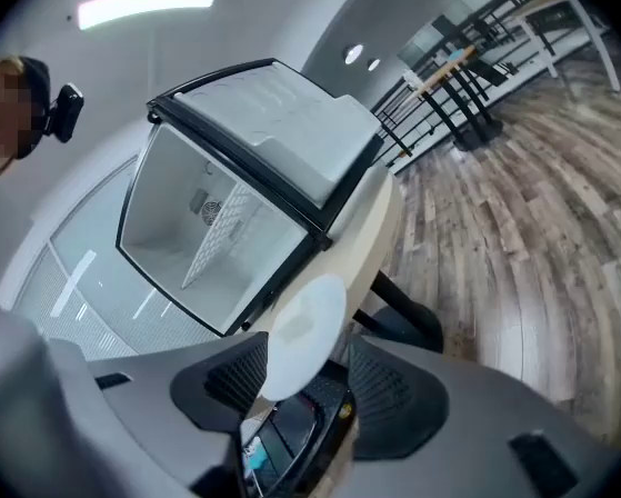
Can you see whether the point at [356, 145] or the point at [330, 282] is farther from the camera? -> point at [356, 145]
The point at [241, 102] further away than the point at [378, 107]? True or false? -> false
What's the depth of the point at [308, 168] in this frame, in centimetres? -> 24.4
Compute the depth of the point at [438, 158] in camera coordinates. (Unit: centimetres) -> 159.9
